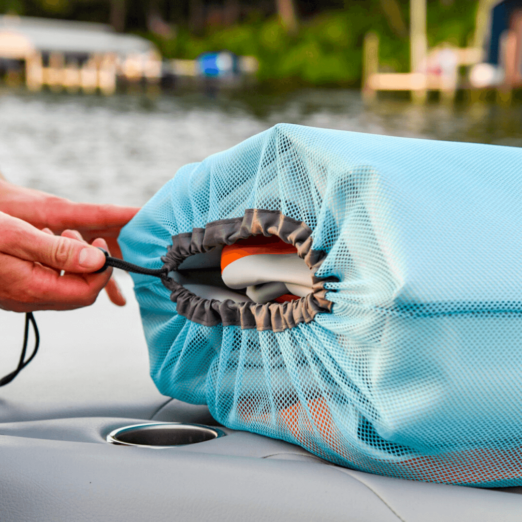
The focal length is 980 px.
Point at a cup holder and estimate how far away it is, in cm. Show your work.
Pixel: (163, 435)
Endpoints: (108, 437), (224, 432)
Span in pixels = sqrt((224 - 108)^2 + (437 - 432)^2) = 116 px
True span ≈ 9.6 cm
Distance from the camera = focal length * true span / span in pixels = 980 * 9.6 / 116 = 81.1 cm
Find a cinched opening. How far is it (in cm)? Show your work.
Pixel: (248, 273)
Endpoints: (163, 268), (335, 279)
Span in pixels = sqrt((335 - 163)^2 + (279 - 268)^2) = 172 px
True span ≈ 13.6 cm
Distance from the camera = focal length * true span / span in pixels = 980 * 13.6 / 172 = 77.5 cm
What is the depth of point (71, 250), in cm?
82.3
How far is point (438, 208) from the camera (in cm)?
65.7
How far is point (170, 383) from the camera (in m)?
0.848
